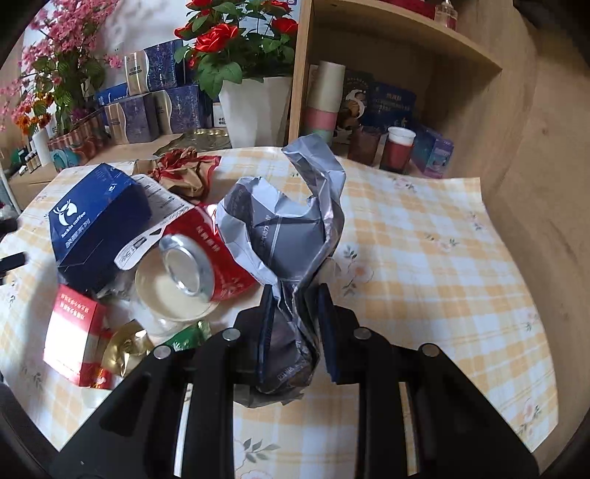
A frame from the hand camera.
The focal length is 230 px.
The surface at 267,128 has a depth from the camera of 443 millimetres.
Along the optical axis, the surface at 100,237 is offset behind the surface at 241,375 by 94 millimetres.
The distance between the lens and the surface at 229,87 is 356 millimetres.
